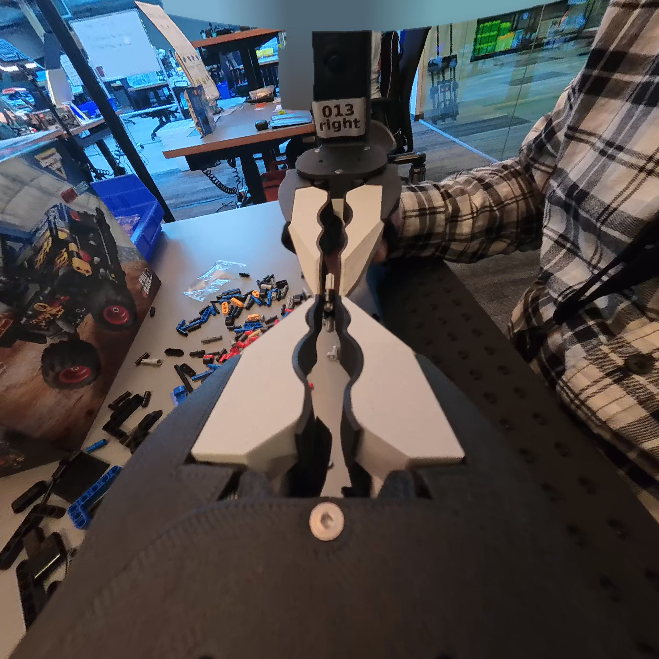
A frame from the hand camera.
What depth would a depth sensor at the camera report for the point at <376, 437>?
(A) 3.7 cm
(B) 6.8 cm
=> (B) 6.8 cm
Looking at this photo, is the point at <591, 256> farther from the camera than the point at <461, 447>?
(A) Yes
(B) No
=> (A) Yes
How far away does the point at <617, 295> sit from the point where this was shot?
(A) 18.2 cm
(B) 9.6 cm
=> (A) 18.2 cm
Taking the point at <302, 126> as the reference, how far behind it is the point at <38, 65> in depth?
(A) 129.2 cm
(B) 70.3 cm
=> (B) 70.3 cm
The point at <248, 154> is less than 100 cm from camera, true?
(A) Yes
(B) No
=> (B) No
how far apart the point at <591, 256> and the point at <302, 126>
(A) 94.2 cm
(B) 360.0 cm
(C) 147.3 cm
(D) 230.3 cm
=> (C) 147.3 cm
Roughly how far is the point at <461, 447> from the point at <248, 154> in the actual scene?
(A) 566.7 cm
(B) 170.8 cm
(C) 311.1 cm
(D) 93.8 cm
=> (B) 170.8 cm
